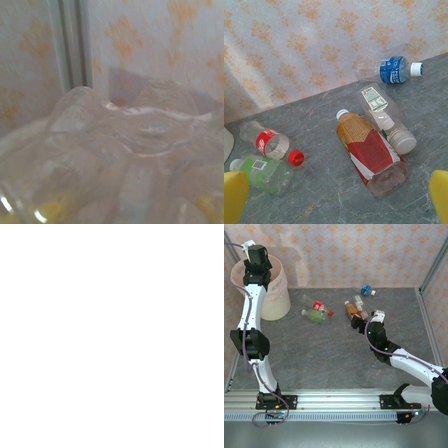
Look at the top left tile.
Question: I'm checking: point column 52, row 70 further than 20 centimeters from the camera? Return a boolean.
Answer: True

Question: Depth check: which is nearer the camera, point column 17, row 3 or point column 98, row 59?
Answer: Point column 17, row 3.

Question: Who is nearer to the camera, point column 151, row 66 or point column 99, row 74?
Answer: Point column 151, row 66.

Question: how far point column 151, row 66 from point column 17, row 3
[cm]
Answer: About 17.2 centimeters.

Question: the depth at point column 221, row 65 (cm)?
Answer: About 24.5 centimeters.

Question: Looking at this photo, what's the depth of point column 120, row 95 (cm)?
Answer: About 36.3 centimeters.

